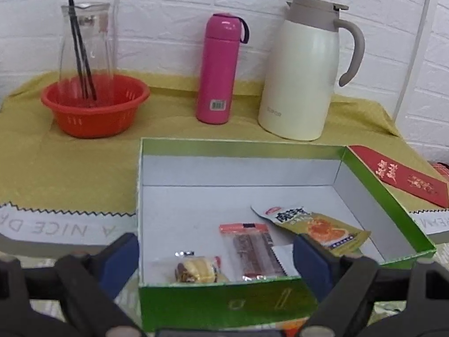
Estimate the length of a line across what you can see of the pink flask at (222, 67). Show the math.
True size ~ 20.3 cm
Opposite edges: (215, 124), (229, 14)
Apparent size = sqrt((229 - 215)**2 + (124 - 14)**2) = 111 px
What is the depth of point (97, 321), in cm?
6.2
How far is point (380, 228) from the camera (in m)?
0.361
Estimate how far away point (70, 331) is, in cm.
5.5
